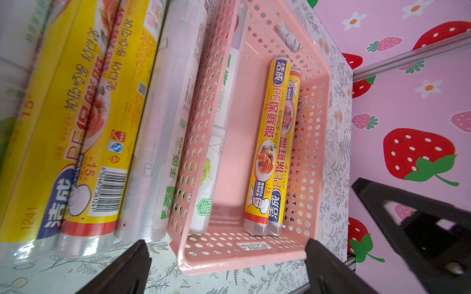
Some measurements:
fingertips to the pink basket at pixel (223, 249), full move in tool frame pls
left by 0.7 cm, down by 8.8 cm, forward by 5.7 cm

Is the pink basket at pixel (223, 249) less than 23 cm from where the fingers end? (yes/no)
yes

